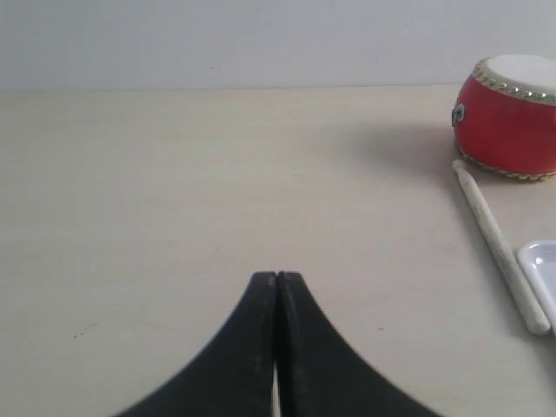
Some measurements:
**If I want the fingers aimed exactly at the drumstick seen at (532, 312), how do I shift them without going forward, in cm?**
right: 18.9 centimeters, down: 12.8 centimeters

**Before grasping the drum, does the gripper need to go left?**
no

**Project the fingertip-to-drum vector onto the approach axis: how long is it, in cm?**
around 33.7 centimeters

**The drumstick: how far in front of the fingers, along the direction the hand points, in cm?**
around 16.9 centimeters

